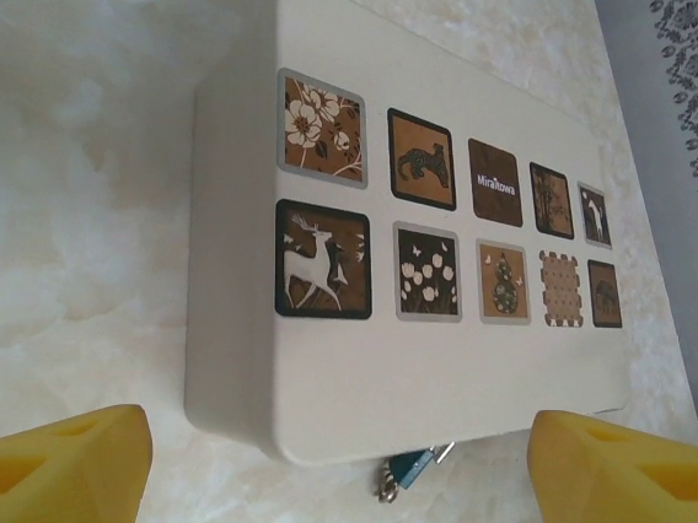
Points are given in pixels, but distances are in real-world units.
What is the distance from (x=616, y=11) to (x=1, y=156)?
72.4 cm

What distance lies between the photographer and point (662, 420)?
1.665ft

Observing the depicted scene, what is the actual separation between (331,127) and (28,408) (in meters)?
0.15

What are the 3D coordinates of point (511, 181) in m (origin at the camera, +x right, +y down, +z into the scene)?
(0.082, -0.041, 0.245)

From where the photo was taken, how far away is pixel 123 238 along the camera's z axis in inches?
8.10

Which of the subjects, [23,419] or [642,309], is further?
[642,309]

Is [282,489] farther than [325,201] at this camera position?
Yes

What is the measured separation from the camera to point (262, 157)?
167 mm

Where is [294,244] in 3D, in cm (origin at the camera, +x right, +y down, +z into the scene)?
(-1.8, -0.5, 15.9)

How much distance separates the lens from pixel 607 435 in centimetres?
8.1

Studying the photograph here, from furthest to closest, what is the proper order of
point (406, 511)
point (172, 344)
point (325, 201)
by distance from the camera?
point (406, 511), point (172, 344), point (325, 201)

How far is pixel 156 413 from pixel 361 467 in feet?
0.39

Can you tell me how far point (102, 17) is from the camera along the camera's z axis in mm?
216

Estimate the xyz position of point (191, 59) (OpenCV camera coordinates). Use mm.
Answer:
(-80, -102, 240)

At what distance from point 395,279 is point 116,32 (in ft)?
0.56

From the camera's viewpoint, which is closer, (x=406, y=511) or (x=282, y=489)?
(x=282, y=489)

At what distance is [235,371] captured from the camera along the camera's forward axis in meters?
0.17

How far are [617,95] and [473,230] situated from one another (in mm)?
491

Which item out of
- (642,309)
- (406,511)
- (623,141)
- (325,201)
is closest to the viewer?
(325,201)

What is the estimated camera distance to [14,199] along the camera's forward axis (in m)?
0.18

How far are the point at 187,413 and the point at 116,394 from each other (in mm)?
31

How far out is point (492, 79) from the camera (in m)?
0.25

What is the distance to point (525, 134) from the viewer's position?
0.26 m
